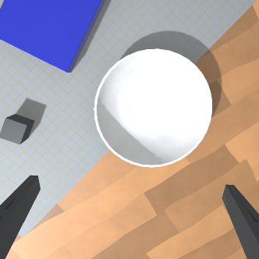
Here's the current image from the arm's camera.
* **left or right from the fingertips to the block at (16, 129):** left
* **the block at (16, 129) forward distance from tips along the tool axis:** 6.0 inches
